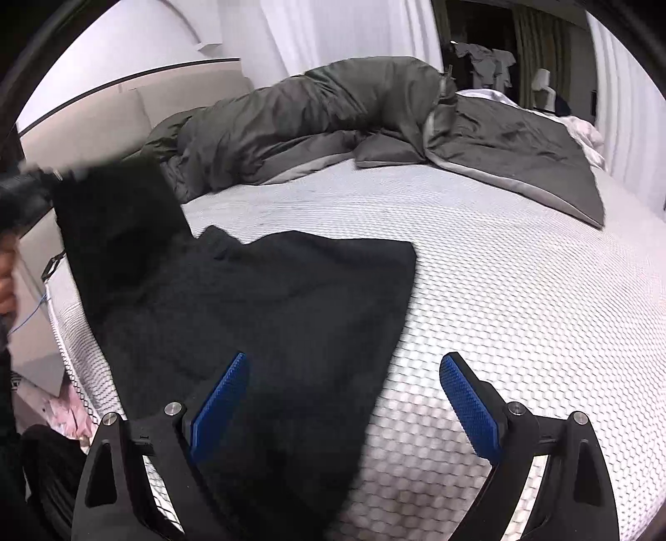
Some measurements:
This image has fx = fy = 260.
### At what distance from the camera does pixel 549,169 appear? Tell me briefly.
About 40 centimetres from the camera.

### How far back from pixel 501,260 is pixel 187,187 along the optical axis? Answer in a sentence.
My estimate is 43 centimetres.

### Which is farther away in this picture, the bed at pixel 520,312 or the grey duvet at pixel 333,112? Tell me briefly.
Probably the grey duvet.

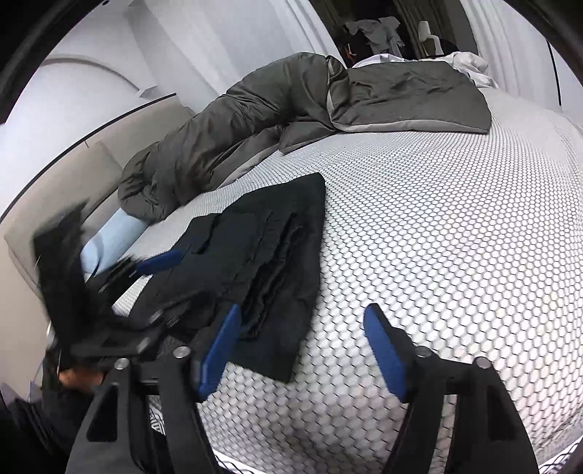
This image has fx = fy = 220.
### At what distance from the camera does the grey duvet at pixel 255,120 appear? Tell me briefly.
About 77 centimetres from the camera.

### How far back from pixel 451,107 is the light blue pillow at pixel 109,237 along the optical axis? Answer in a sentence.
My estimate is 32 centimetres.

